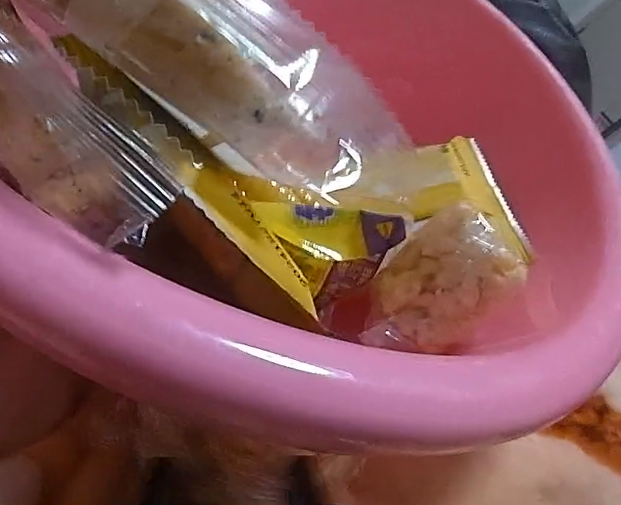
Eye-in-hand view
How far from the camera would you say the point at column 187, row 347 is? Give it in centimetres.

7.3 cm

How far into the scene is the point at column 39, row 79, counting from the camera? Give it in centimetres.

8.2 cm

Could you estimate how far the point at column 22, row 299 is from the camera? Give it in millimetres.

68 mm

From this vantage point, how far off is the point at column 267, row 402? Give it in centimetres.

7.6 cm

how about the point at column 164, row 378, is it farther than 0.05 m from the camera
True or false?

true

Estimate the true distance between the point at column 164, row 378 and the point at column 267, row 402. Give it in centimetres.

1.7 cm

